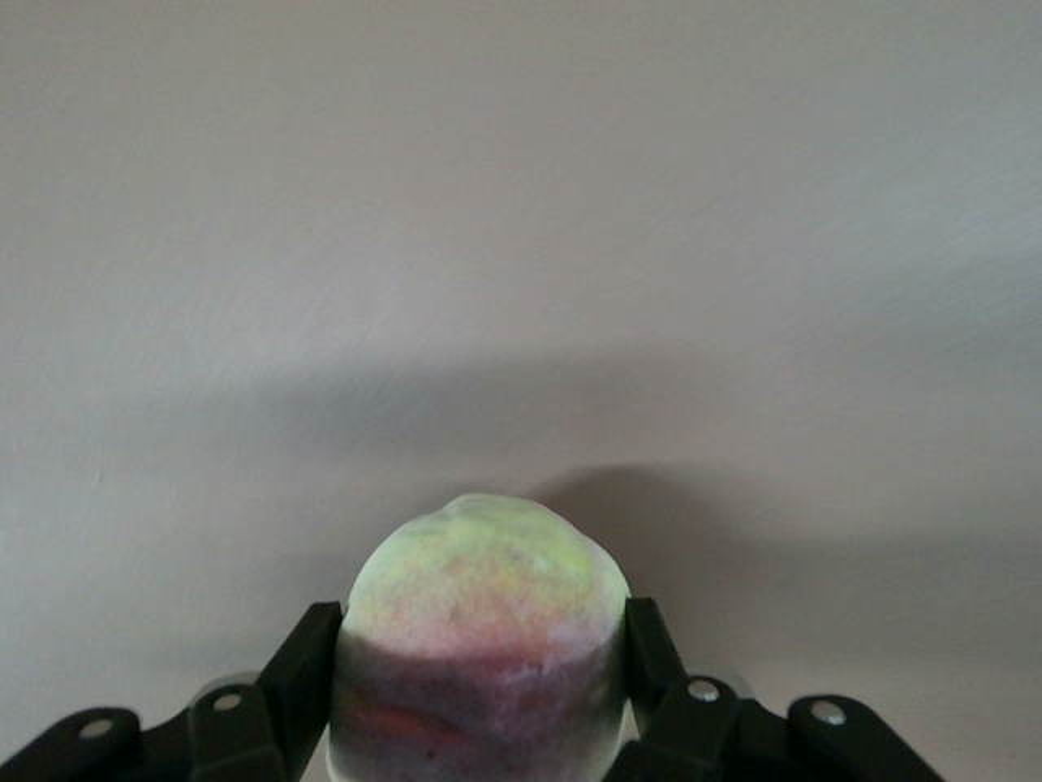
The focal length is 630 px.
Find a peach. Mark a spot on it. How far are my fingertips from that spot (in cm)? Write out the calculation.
Where the fingertips would meet: pixel (483, 623), depth ~ 16.4 cm
Peach: pixel (479, 644), depth ~ 12.2 cm
Forward = object depth - fingertip depth = 12.2 - 16.4 = -4.2 cm
Right of the fingertips ~ 0.2 cm
Down from the fingertips ~ -1.1 cm
Straight-line distance = sqrt(forward**2 + right**2 + down**2) = sqrt((-4.2)**2 + 0.2**2 + (-1.1)**2) = 4.3 cm
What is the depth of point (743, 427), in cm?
18.5
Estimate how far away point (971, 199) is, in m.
0.165
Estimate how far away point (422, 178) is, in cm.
20.3
